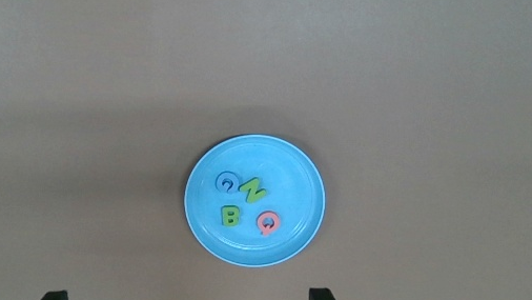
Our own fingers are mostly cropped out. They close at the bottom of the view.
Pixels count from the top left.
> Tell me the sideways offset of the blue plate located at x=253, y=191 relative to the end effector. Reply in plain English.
Roughly 6.9 cm right for the blue plate.
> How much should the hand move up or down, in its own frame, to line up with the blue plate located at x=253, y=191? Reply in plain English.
It's 5.1 cm down.
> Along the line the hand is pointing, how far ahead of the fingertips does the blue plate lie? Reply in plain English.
Estimated 41.8 cm.
